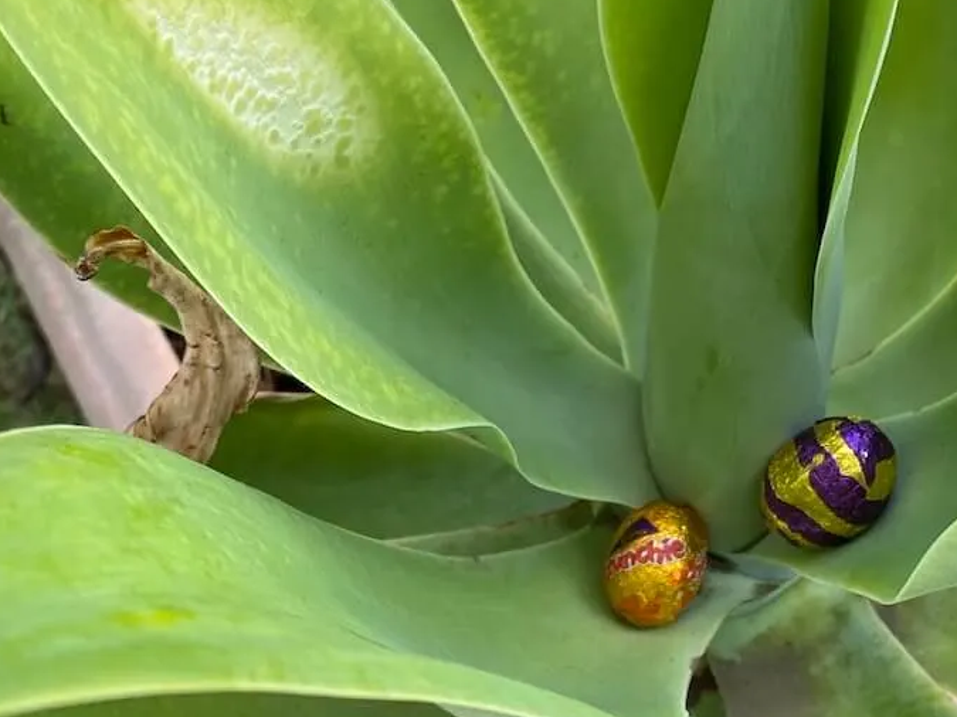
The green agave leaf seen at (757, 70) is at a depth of 608 mm.
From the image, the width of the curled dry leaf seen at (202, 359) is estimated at 40 mm.
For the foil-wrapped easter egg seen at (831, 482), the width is 34 mm.
